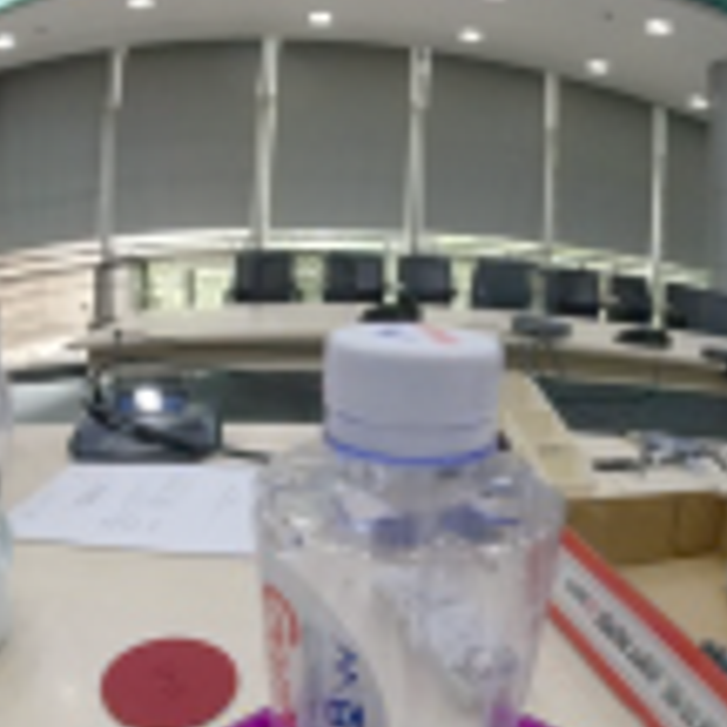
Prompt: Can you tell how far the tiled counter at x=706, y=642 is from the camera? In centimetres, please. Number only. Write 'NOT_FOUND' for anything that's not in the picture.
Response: NOT_FOUND

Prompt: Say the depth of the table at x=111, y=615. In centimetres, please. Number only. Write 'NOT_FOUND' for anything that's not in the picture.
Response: 38

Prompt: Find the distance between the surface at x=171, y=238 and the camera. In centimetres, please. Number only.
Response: 502

